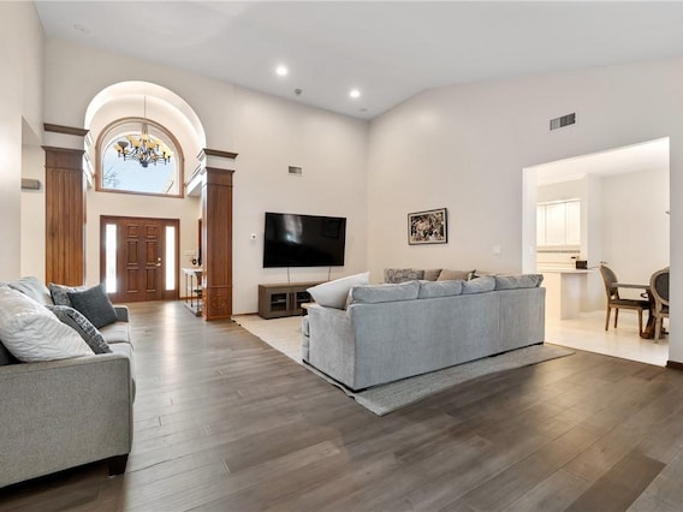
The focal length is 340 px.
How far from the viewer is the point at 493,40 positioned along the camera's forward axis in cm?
421

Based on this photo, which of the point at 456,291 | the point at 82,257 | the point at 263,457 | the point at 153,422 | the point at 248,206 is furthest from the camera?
the point at 248,206

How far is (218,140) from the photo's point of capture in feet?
19.3

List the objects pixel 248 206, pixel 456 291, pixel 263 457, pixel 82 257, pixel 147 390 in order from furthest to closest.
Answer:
pixel 248 206
pixel 82 257
pixel 456 291
pixel 147 390
pixel 263 457

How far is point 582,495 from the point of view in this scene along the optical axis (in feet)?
5.53

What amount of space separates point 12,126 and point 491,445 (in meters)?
5.02

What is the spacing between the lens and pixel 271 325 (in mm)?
5407

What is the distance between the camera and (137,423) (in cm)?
224

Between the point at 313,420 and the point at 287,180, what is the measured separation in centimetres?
518

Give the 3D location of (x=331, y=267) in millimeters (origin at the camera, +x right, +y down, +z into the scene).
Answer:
(-242, 249, 7317)

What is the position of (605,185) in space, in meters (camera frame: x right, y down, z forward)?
(5.32, -1.42, 7.08)

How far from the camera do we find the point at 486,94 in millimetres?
5455

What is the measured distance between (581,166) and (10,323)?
7.51 metres

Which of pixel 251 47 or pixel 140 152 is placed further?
pixel 140 152

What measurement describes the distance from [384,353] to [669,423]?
1986 mm

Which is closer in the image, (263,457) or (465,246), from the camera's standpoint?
(263,457)

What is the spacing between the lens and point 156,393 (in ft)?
8.96

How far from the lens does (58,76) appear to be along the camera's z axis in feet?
15.3

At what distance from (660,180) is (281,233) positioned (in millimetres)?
6975

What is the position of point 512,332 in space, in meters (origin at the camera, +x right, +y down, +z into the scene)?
(2.00, 0.90, 4.05)

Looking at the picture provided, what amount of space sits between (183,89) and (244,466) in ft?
19.3

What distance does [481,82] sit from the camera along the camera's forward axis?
5.49 metres
